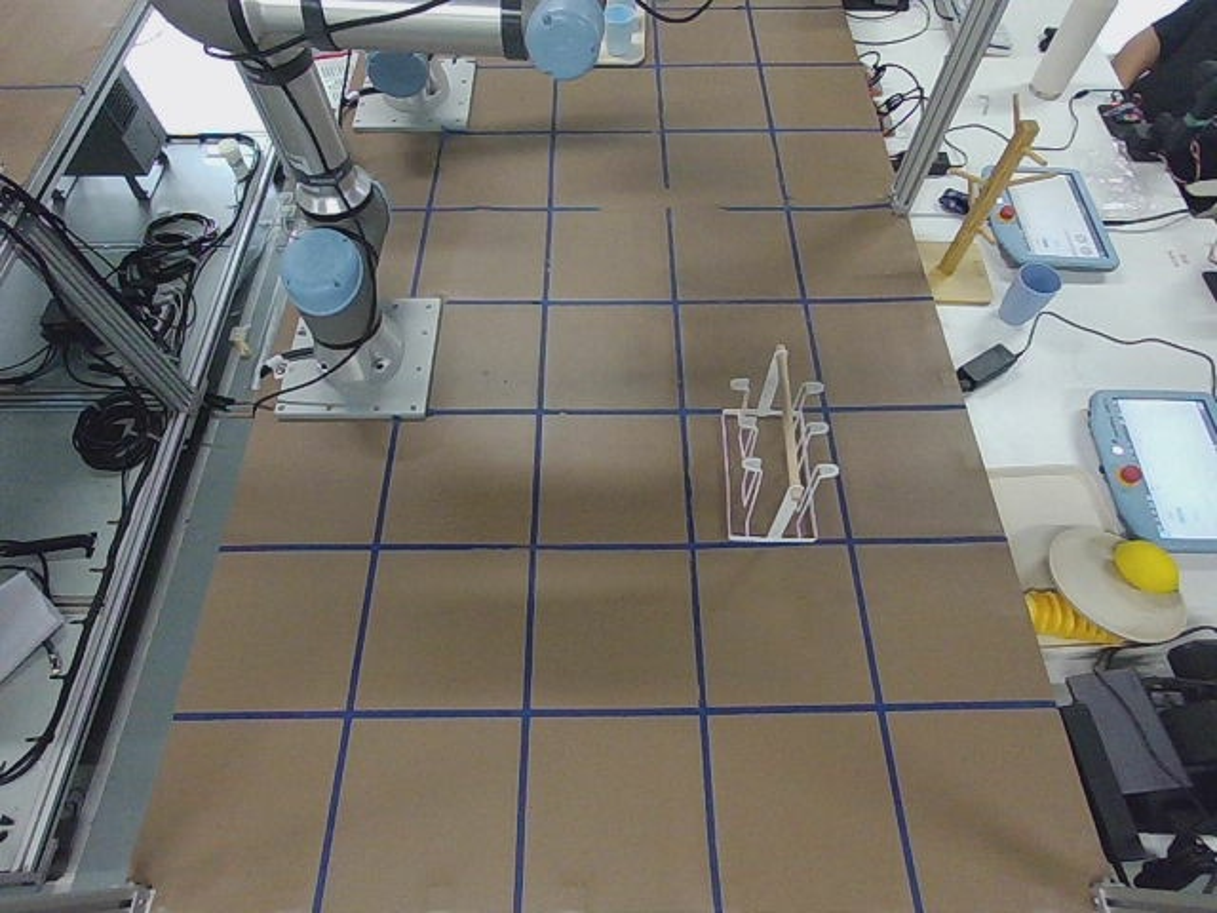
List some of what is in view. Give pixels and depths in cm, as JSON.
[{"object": "yellow spiral toy", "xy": [1050, 615], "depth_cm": 104.2}, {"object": "yellow lemon", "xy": [1145, 563], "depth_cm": 104.2}, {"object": "white wire cup rack", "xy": [772, 476], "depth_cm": 111.5}, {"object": "wooden mug tree stand", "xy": [957, 269], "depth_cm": 140.6}, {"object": "blue cup on desk", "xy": [1035, 284], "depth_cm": 131.0}, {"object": "cream plate", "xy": [1084, 567], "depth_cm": 108.8}]
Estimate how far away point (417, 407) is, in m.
1.174
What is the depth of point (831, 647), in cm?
98.5
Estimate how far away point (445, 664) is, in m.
0.979
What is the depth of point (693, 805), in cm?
88.8
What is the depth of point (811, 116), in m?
1.564
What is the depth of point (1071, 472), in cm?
119.7
